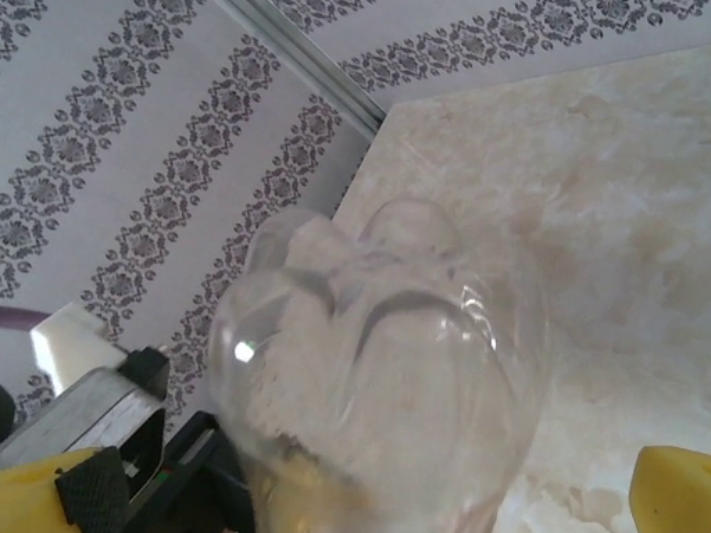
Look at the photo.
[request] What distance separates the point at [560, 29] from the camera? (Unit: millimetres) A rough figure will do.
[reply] ~566 millimeters
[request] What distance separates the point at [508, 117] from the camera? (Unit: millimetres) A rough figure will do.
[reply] ~649 millimeters
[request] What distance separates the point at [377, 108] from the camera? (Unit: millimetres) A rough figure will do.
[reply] ~895 millimeters
